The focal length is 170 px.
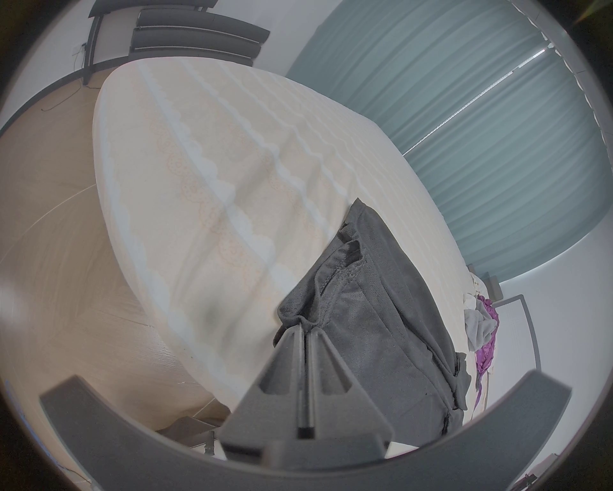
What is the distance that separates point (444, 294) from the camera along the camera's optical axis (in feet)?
1.14

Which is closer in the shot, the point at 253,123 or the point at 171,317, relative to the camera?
the point at 171,317

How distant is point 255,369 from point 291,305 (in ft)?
0.16

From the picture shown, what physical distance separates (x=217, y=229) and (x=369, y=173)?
338 millimetres

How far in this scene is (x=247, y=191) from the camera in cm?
13.2

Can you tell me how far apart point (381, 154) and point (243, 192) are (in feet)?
1.93

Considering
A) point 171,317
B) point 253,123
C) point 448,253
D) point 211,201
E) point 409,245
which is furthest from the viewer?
point 448,253

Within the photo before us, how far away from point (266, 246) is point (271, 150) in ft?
0.39

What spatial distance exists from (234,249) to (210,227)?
0.02 metres

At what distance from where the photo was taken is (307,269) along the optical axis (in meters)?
0.14

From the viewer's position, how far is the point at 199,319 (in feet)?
0.27

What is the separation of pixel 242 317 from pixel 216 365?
3.4 centimetres

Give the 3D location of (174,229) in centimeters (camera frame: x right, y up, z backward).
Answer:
(-8.4, 1.0, -8.9)

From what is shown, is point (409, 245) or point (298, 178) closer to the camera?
point (298, 178)

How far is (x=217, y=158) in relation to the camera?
4.97 inches

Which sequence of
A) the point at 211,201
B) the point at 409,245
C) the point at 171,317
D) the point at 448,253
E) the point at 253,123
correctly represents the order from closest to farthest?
the point at 171,317
the point at 211,201
the point at 253,123
the point at 409,245
the point at 448,253

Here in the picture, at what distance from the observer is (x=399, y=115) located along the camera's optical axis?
3.802 ft

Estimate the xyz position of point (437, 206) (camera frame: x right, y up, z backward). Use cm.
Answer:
(126.9, 38.2, -131.1)

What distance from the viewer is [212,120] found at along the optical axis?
5.49 inches

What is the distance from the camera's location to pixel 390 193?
0.37m

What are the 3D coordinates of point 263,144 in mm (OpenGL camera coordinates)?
(-48, 115, -167)

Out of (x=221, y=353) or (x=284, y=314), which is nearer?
(x=221, y=353)

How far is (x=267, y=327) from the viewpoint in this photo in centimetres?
10.0
